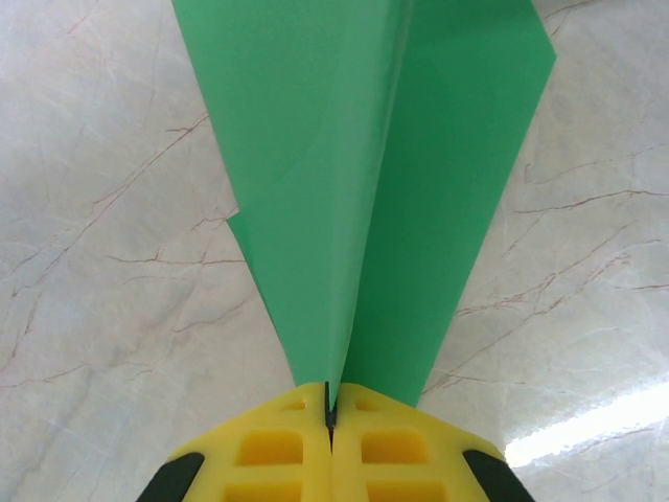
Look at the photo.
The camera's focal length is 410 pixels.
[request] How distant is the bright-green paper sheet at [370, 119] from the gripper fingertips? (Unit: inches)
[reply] The fingertips are 3.0 inches from the bright-green paper sheet at [370, 119].
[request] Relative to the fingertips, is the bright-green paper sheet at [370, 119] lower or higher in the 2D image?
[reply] In the 2D image, the bright-green paper sheet at [370, 119] appears higher than the fingertips.
